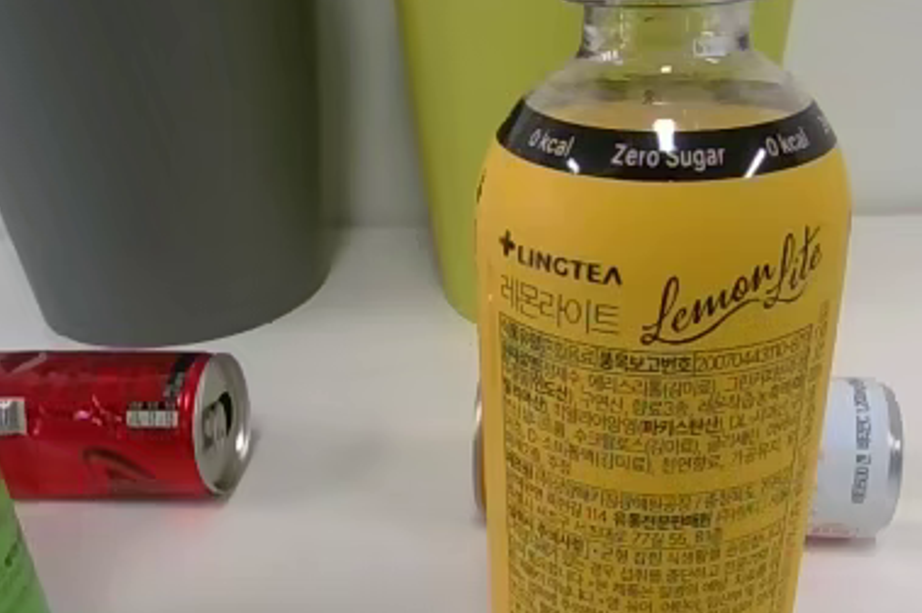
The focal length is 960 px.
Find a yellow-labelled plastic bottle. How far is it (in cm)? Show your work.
Location: (658, 426)
Edge pixels: (480, 356), (830, 356)
Span in pixels = 830 - 480 = 350 px
Actual span: about 5.9 cm
Depth = focal length * actual span / span in pixels = 960 * 5.9 / 350 = 16.2 cm
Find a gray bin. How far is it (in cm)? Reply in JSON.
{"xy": [139, 88], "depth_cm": 40.7}
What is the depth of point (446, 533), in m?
0.34
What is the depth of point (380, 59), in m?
0.54
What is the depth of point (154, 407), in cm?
33.2
